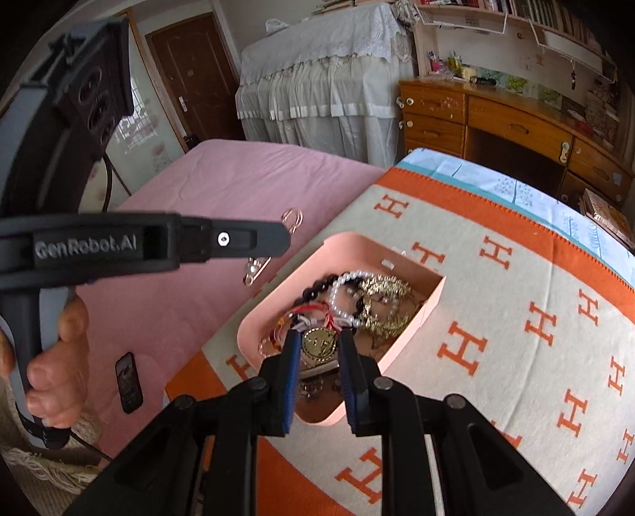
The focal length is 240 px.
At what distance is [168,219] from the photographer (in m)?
0.057

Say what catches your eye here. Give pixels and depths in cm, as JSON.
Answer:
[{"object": "gold round brooch", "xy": [319, 343], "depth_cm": 12.4}, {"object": "pink box", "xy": [391, 349], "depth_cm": 18.2}]

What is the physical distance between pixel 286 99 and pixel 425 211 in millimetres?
1467

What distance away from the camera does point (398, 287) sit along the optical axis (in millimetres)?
251

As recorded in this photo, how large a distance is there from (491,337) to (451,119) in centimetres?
105.2

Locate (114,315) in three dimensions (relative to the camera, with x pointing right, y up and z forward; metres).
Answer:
(-0.640, -0.130, 0.555)

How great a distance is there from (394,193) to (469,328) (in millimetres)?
249

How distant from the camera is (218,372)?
248 mm

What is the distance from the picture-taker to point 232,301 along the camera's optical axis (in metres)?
0.476

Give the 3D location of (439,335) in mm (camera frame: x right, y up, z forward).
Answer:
(122, -62, 219)

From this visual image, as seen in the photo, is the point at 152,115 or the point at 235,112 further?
the point at 235,112

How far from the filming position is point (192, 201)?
849 millimetres

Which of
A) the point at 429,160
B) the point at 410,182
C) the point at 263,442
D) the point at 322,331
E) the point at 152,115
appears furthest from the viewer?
the point at 152,115

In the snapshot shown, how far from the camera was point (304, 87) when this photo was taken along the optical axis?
44.91 inches

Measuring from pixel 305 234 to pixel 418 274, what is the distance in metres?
0.360

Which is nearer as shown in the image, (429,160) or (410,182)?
(410,182)

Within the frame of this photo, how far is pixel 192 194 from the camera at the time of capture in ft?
2.931

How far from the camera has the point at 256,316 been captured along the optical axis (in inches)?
9.46
